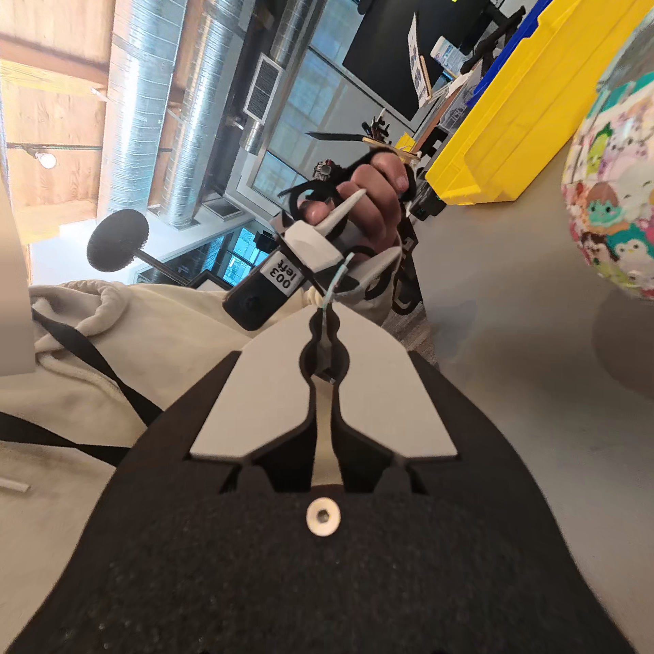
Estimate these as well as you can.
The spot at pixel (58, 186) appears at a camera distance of 107.9 in.
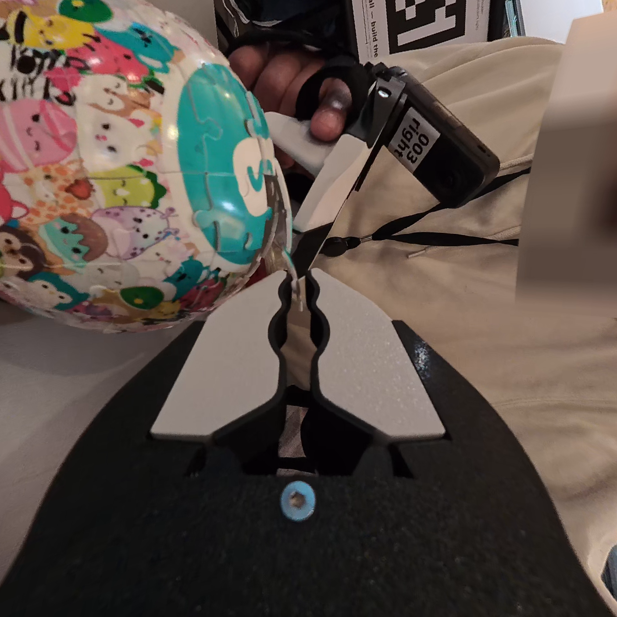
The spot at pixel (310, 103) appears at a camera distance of 6.3 in.
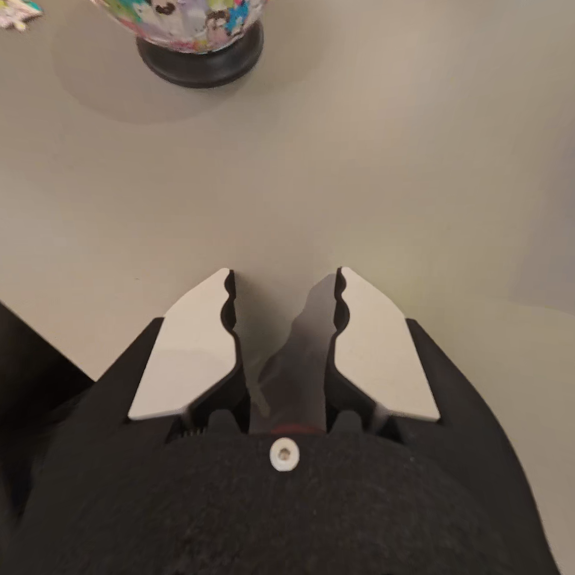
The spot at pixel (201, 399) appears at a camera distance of 2.5 in.
